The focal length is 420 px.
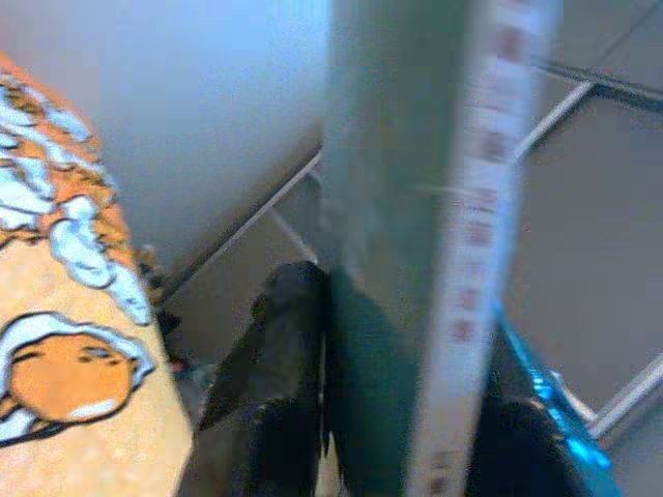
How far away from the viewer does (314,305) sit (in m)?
0.079

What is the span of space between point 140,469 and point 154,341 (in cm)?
23.7

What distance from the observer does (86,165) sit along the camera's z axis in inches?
36.30

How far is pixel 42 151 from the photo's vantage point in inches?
31.78

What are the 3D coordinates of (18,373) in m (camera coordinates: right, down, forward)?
(-0.284, 0.110, 0.378)

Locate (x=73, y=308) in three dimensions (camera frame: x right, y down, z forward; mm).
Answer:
(-314, 70, 505)

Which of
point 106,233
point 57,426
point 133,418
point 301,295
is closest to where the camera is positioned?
point 301,295

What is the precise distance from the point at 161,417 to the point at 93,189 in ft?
1.836

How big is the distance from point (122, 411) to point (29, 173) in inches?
18.82

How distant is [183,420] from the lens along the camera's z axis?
0.549m

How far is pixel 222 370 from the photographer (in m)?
0.068

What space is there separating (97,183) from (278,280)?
3.150 ft

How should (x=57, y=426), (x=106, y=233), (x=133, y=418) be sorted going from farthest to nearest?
(x=106, y=233) > (x=133, y=418) > (x=57, y=426)

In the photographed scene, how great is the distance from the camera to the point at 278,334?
0.227 ft

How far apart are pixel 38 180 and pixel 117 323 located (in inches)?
12.90

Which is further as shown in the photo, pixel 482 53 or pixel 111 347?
pixel 111 347

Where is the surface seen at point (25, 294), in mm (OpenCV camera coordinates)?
(-337, 48, 458)

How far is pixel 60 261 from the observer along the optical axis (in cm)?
56.3

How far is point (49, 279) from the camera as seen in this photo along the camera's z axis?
20.20 inches

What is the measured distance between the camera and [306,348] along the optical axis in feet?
0.222

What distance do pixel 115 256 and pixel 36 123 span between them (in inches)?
16.68

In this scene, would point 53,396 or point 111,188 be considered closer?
point 53,396

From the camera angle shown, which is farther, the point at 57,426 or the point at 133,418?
the point at 133,418
